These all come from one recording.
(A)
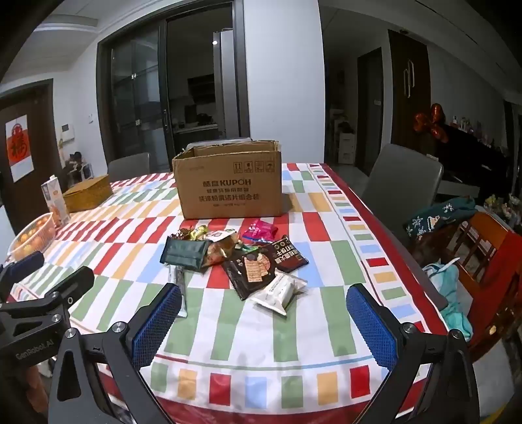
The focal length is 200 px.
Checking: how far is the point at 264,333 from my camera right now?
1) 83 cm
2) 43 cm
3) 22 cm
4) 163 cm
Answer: 3) 22 cm
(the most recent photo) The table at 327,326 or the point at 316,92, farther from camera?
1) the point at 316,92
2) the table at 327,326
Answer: 1) the point at 316,92
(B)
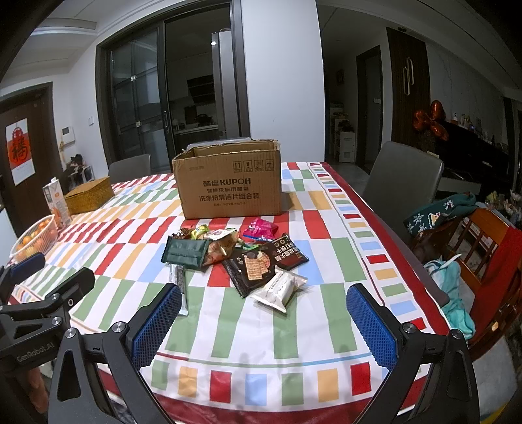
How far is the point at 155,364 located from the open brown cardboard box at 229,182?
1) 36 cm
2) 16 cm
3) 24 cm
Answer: 1) 36 cm
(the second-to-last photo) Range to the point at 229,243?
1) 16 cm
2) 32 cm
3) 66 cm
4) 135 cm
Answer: 2) 32 cm
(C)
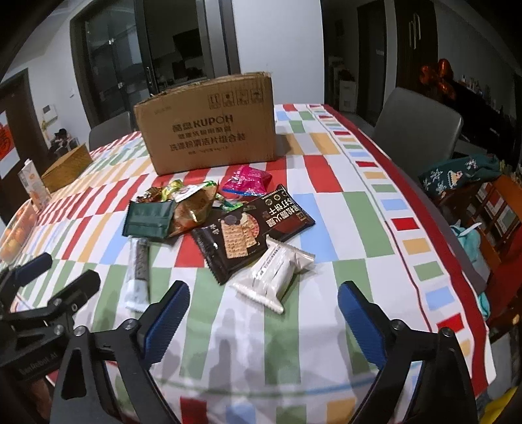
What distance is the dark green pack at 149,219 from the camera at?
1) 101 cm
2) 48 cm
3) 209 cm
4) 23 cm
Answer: 4) 23 cm
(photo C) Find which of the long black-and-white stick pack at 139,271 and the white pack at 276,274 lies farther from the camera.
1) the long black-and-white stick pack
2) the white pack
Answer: 1) the long black-and-white stick pack
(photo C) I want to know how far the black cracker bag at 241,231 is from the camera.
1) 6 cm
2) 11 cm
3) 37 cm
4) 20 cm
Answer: 4) 20 cm
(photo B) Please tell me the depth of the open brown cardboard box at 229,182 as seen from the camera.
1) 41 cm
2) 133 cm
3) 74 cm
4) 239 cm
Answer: 1) 41 cm
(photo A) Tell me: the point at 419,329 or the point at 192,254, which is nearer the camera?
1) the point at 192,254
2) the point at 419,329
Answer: 2) the point at 419,329
